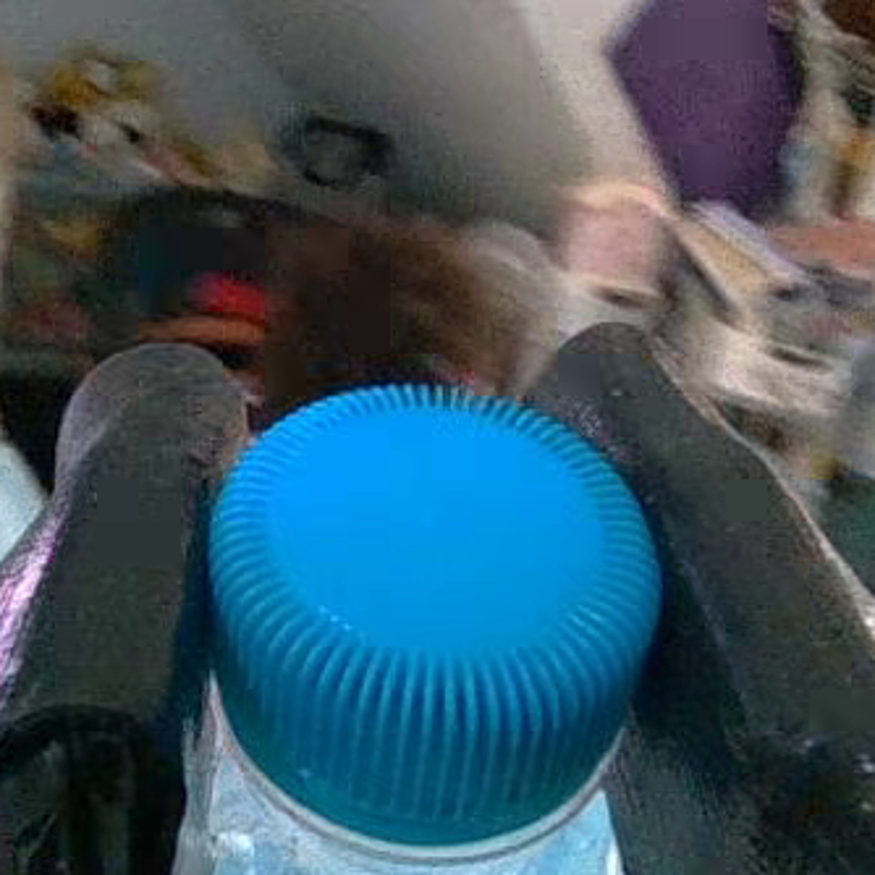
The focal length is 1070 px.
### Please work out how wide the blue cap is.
2.7 cm

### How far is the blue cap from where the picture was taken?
6.5 cm

